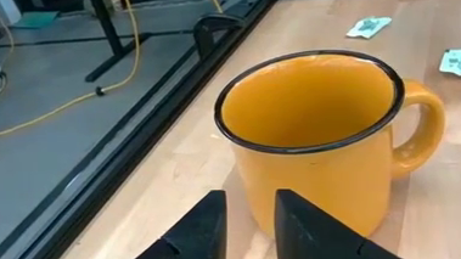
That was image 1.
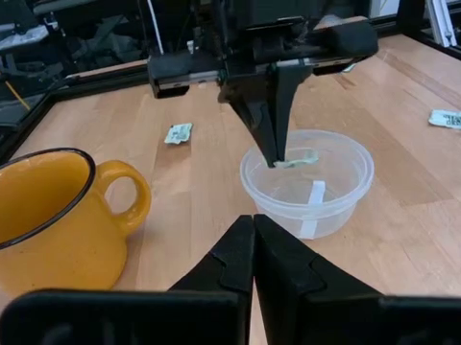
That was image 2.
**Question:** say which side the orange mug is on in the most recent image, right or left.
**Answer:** Left

